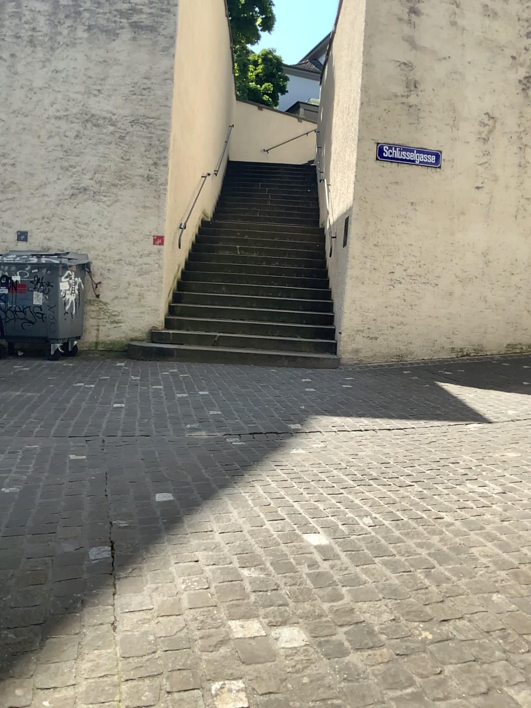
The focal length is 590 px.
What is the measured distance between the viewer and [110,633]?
1.67 metres

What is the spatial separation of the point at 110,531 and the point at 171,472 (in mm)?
849

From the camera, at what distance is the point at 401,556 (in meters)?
2.26

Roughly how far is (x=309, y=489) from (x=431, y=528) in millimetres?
675

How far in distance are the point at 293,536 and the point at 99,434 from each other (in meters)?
2.05

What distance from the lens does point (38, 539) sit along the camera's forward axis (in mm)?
2268

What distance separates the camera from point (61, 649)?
1.59 meters

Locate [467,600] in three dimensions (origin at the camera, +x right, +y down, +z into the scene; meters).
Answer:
(0.67, 0.83, 1.97)

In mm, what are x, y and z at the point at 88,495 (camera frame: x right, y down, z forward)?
(-842, 676, 2775)

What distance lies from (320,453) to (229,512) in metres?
1.19

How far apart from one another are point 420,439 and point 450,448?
0.89ft

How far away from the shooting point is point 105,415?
4605mm

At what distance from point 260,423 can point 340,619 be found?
2.76 meters

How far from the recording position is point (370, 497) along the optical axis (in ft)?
9.51

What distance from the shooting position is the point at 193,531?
240 centimetres

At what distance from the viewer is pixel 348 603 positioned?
6.27 feet

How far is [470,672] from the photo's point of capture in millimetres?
1607

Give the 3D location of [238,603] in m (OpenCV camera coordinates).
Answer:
(-0.09, 0.80, 1.87)
